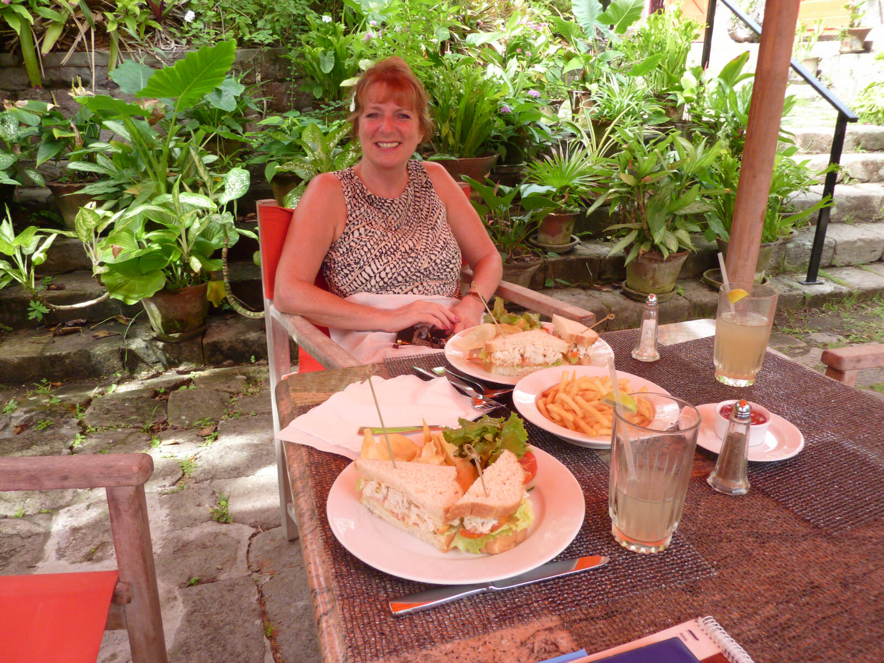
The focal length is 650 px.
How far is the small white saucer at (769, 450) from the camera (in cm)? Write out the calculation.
Edge pixels: (700, 423), (803, 446)
Physical span ≈ 16.3 cm
Span in pixels = √((803 − 700)² + (446 − 423)²) = 106 px
Distance from the camera = focal length × physical span / span in pixels = 650 × 16.3 / 106 = 100.0 cm
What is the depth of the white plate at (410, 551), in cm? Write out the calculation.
Edge pixels: (330, 529), (584, 509)
Physical span ≈ 29.9 cm
Span in pixels = √((584 − 330)² + (529 − 509)²) = 255 px
Distance from the camera = focal length × physical span / span in pixels = 650 × 29.9 / 255 = 76.2 cm
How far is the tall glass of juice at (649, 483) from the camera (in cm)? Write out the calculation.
Edge pixels: (660, 394), (640, 553)
Physical span ≈ 19.4 cm
Span in pixels = √((660 − 640)² + (553 − 394)²) = 160 px
Distance from the camera = focal length × physical span / span in pixels = 650 × 19.4 / 160 = 78.8 cm
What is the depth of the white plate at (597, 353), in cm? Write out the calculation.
Edge pixels: (445, 343), (606, 366)
Physical span ≈ 32.7 cm
Span in pixels = √((606 − 445)² + (366 − 343)²) = 163 px
Distance from the camera = focal length × physical span / span in pixels = 650 × 32.7 / 163 = 130.4 cm
